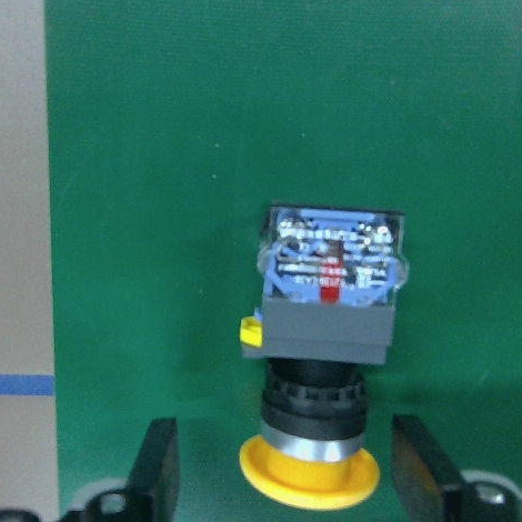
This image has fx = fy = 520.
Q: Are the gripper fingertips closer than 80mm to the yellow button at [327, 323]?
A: Yes
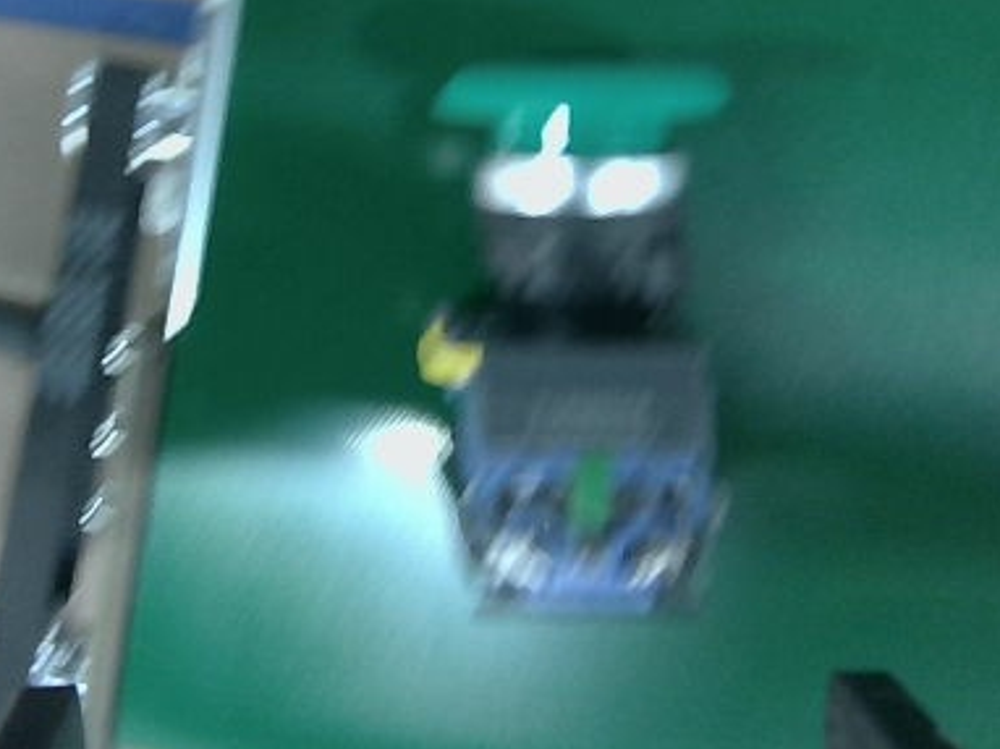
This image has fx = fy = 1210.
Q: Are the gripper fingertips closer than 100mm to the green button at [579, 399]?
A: Yes
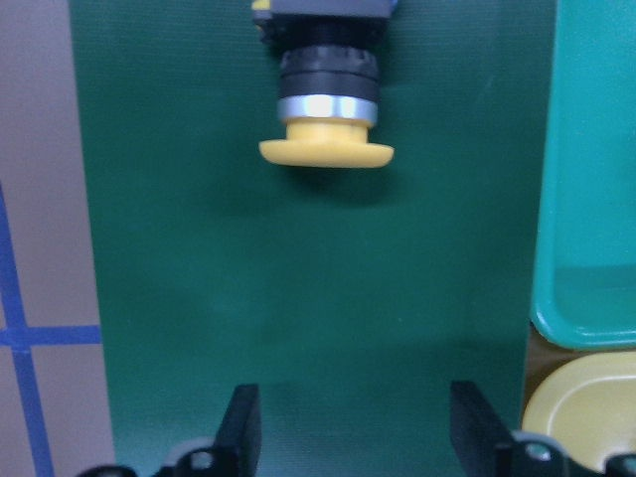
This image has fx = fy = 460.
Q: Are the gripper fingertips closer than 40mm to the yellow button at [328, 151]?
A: No
